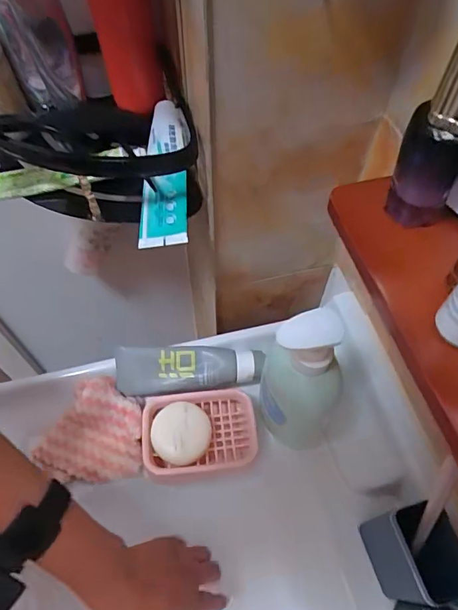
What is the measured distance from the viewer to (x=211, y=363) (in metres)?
0.499

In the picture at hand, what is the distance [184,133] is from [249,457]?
1.085ft

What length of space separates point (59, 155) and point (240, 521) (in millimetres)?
466

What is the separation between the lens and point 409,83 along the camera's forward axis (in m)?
0.360

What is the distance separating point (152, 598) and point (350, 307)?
0.350m

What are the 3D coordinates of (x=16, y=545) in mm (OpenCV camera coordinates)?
(-175, 199, 356)

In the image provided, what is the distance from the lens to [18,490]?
1.092 ft

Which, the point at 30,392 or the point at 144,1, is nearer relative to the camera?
the point at 144,1

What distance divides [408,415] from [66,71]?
49.1 centimetres

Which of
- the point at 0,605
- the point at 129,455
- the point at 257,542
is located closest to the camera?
the point at 0,605

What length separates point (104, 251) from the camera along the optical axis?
2.038 feet

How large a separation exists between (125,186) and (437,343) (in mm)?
304

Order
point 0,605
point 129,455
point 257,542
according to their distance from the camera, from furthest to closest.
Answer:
point 257,542, point 129,455, point 0,605

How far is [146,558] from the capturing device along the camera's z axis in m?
0.404

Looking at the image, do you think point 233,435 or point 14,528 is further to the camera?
point 233,435

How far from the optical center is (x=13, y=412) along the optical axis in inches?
18.82

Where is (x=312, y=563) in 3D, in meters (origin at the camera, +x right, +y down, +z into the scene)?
(0.102, 0.314, 0.522)

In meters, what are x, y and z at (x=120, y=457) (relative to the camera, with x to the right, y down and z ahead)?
(-0.117, 0.164, 0.465)

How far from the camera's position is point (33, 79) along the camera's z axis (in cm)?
43.0

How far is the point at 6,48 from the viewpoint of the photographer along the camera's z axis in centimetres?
41.5

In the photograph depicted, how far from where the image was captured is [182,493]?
0.548 m

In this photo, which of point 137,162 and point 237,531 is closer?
point 137,162

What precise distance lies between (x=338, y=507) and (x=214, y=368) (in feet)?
0.758
